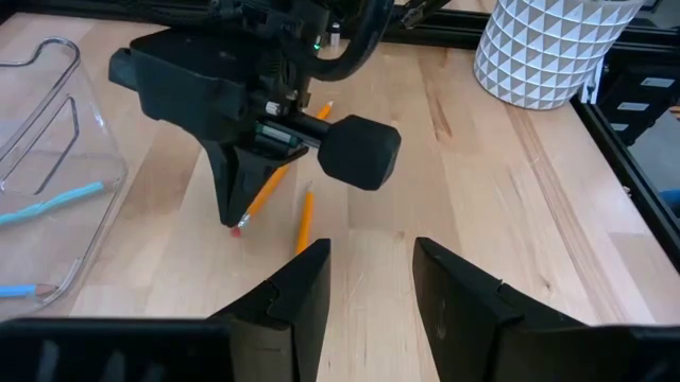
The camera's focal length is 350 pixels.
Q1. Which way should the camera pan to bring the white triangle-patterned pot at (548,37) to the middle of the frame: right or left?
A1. right

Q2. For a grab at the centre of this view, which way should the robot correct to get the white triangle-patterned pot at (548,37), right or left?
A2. right

